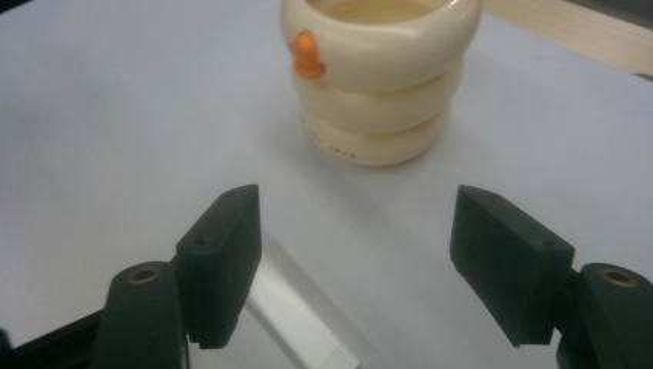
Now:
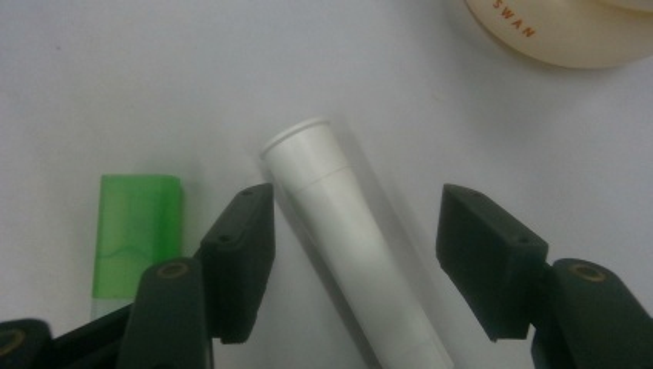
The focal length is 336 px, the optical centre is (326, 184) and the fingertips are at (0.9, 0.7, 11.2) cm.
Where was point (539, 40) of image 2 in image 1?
[363, 157]
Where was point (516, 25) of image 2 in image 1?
[345, 154]
